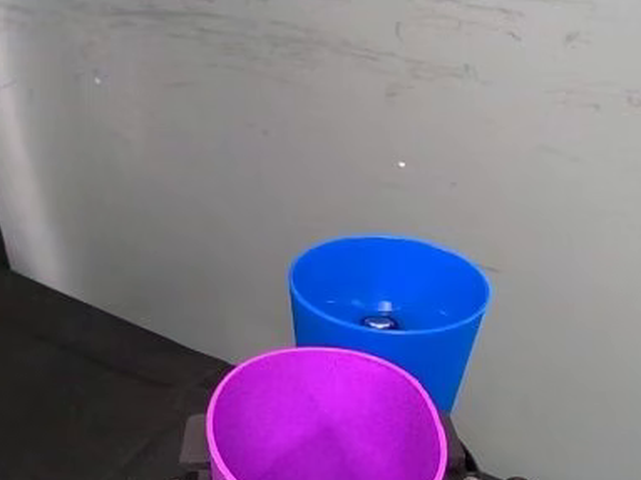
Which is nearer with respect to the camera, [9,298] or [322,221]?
[9,298]

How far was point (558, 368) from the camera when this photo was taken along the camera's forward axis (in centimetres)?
67.3

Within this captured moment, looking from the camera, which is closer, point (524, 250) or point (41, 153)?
point (524, 250)

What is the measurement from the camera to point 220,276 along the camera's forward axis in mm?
856

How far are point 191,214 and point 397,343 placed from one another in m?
0.671

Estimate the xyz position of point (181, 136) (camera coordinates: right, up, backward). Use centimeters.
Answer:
(-16.7, 12.5, -77.9)

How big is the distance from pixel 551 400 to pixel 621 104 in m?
0.314

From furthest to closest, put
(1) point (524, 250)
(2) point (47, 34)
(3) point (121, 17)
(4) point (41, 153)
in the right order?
(4) point (41, 153)
(2) point (47, 34)
(3) point (121, 17)
(1) point (524, 250)

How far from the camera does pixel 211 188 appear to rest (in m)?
0.792

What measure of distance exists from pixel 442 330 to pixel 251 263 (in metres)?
0.639

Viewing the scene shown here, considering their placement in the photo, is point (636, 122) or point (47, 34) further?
point (47, 34)

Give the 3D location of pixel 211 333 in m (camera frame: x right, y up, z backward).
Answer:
(-0.153, -0.131, -0.918)

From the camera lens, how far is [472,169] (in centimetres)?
62.3

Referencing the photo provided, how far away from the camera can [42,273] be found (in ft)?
3.476

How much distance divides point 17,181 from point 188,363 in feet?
2.217

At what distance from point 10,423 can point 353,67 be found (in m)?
0.432

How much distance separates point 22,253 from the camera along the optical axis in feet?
3.412

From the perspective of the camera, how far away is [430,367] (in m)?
0.193

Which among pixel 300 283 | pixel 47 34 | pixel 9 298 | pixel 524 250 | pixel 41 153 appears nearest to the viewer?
pixel 300 283

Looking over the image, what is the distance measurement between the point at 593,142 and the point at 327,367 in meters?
0.483

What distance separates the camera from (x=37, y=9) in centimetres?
80.4

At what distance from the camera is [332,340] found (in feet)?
0.643

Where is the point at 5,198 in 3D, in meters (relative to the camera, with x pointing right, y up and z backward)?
(-0.489, 0.065, -0.986)
